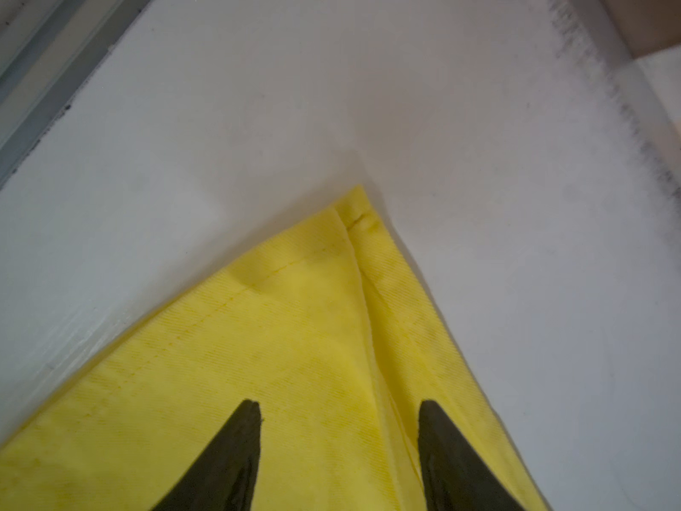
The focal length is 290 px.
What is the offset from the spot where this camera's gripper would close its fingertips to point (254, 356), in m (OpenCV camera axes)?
(-0.040, -0.006, 0.040)

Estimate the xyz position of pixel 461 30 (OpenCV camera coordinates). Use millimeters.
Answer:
(57, -100, 135)

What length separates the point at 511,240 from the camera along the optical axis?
0.511 feet

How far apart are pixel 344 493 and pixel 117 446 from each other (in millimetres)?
115

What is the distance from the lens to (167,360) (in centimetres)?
12.9

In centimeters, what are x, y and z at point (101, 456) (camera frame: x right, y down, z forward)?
(-11.3, 8.9, 13.4)

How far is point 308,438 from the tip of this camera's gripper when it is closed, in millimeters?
64

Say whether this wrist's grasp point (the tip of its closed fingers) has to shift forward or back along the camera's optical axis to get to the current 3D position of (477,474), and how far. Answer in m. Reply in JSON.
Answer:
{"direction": "back", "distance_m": 0.030}

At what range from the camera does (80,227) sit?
121mm

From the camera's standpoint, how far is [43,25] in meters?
0.11

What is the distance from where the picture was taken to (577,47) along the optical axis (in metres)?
0.15

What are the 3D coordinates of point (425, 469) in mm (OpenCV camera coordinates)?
(26, 60, 86)

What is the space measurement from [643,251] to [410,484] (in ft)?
0.62

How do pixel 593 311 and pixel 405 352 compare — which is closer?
pixel 405 352

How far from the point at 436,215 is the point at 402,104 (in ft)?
0.17

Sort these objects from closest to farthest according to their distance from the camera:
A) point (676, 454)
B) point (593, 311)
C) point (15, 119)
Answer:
point (15, 119) < point (593, 311) < point (676, 454)

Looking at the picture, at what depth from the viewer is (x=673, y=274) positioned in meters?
0.18

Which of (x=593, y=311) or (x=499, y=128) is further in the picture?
(x=593, y=311)

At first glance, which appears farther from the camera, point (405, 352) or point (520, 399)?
point (520, 399)

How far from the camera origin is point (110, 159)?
0.12 metres

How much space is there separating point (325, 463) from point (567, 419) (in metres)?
0.16

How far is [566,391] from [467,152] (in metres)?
0.15

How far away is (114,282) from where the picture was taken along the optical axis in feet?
0.41

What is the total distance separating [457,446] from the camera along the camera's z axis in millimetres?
72

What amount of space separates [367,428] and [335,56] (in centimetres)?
17.1

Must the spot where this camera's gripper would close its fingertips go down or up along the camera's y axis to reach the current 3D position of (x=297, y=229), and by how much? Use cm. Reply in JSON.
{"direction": "up", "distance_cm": 6.2}

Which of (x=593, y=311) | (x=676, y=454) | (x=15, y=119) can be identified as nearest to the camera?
(x=15, y=119)
